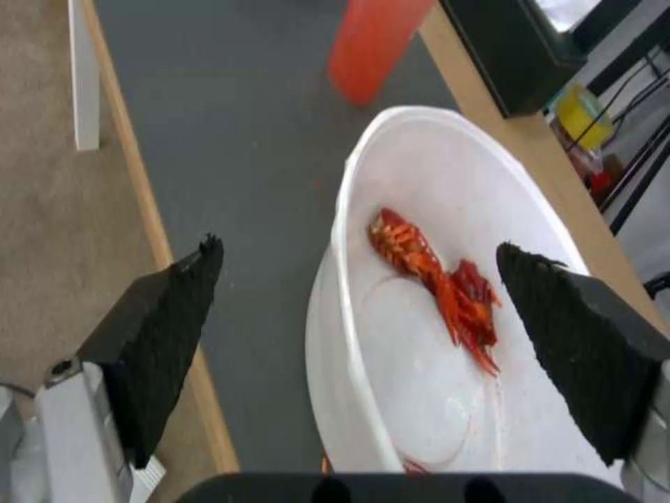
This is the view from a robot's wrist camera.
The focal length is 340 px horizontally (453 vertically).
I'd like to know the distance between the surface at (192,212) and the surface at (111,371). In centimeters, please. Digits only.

16.8

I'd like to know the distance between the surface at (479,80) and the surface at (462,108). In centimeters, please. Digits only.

9.6

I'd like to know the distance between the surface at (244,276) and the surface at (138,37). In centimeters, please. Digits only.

16.1

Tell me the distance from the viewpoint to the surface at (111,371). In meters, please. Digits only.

0.067

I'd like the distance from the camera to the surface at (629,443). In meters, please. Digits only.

0.078

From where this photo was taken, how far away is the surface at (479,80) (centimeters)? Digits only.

52.9

